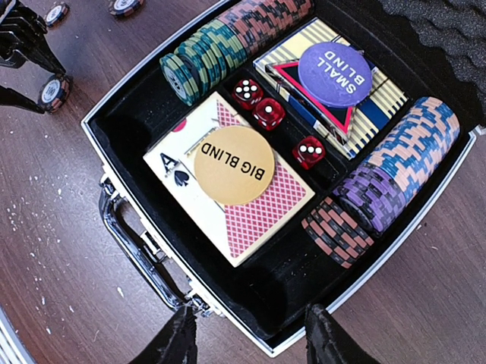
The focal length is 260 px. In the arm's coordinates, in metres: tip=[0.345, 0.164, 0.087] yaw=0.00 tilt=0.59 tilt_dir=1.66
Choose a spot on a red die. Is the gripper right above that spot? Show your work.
Red die: pixel (309, 152)
Where the gripper would land: (257, 281)
Offset right in the picture ≈ 0.034 m
Offset up in the picture ≈ 0.080 m
Picture right, in the arm's axes = (cos(yaw), sin(yaw)) = (cos(0.00), sin(0.00)) = (1.000, 0.000)
Picture up, in the arm's axes = (-sin(yaw), cos(yaw)) = (0.000, 1.000)
Move = offset right · picture right + offset up · picture up = 0.034 · (1.000, 0.000) + 0.080 · (0.000, 1.000) = (0.034, 0.080) m
Goal = tip + move = (0.345, 0.164) + (0.034, 0.080) = (0.379, 0.244) m
Length of the move = √(0.034² + 0.080²) = 0.087 m
Lined up (within 0.02 m)? 0.087 ≥ 0.02, so no
